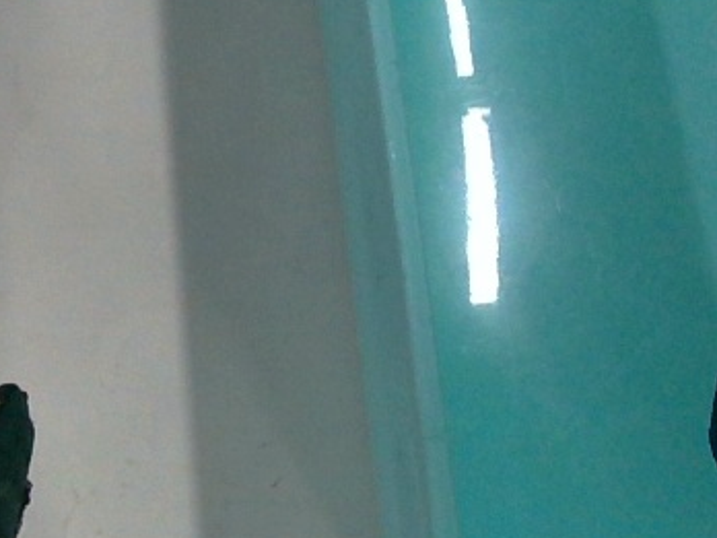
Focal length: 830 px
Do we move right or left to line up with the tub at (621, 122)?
That's right.
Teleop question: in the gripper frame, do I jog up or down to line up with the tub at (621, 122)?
The gripper should go down.
